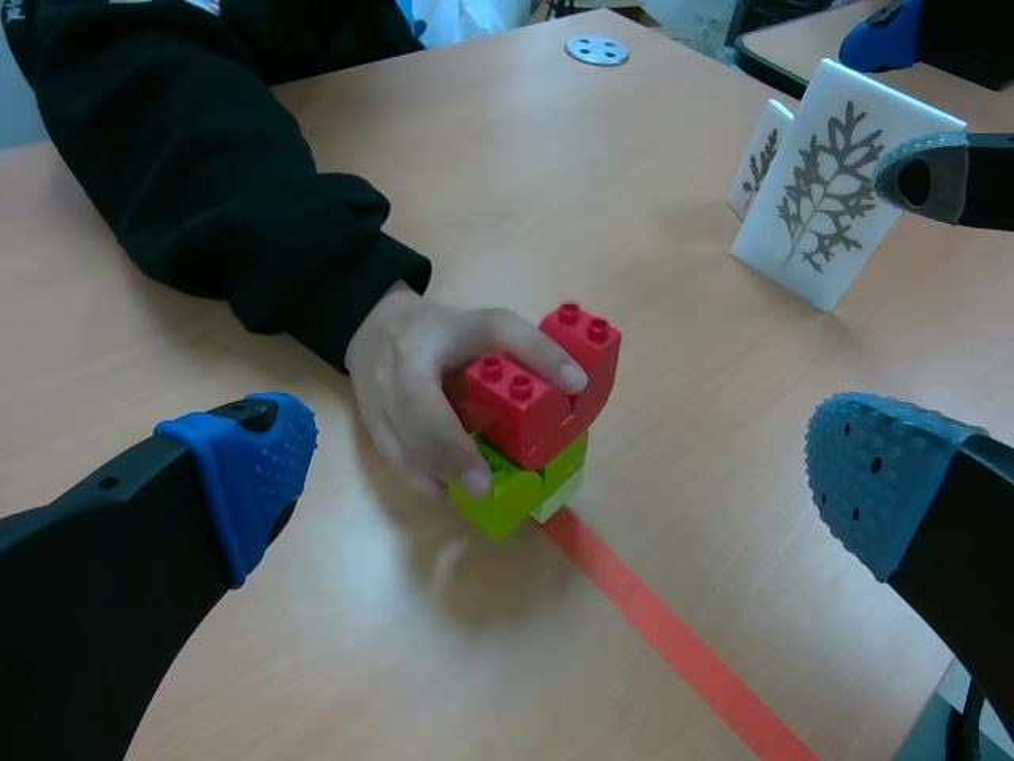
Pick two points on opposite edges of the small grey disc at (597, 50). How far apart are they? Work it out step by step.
Real size ≈ 6.8 cm
Endpoints: (565, 47), (628, 54)
Size in the image = √((628 − 565)² + (54 − 47)²) = 63 px
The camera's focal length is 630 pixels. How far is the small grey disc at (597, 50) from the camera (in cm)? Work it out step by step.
Distance = focal length × real size / size in the image = 630 × 6.8 / 63 = 68.0 cm
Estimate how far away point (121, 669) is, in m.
0.070
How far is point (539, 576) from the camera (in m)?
0.301
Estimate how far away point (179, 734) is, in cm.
24.6
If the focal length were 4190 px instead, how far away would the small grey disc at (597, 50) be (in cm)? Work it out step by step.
Distance = focal length × real size / size in the image = 4190 × 6.8 / 63 = 452.3 cm
